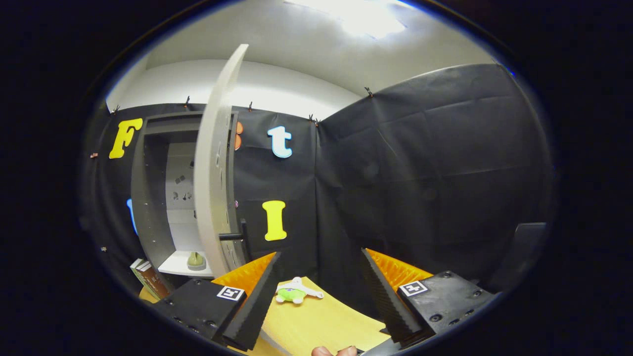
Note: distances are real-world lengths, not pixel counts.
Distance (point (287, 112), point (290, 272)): 163.1 cm
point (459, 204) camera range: 49.0 cm
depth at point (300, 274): 120.5 cm
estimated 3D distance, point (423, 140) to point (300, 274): 143.1 cm
